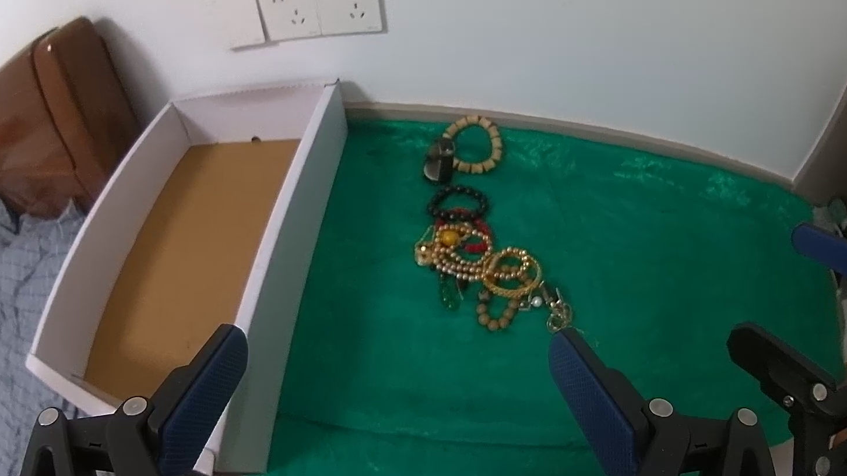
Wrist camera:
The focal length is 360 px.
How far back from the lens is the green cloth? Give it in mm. 315
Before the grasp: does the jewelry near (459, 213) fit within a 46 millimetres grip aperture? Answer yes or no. No
